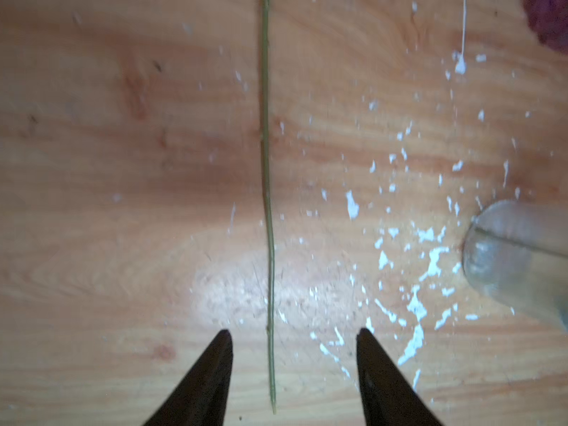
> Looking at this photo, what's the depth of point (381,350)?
0.079 m.
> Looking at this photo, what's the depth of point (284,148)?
0.174 m.
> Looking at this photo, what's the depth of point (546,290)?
0.159 m.
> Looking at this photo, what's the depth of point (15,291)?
0.160 m.
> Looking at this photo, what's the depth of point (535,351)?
0.248 m.
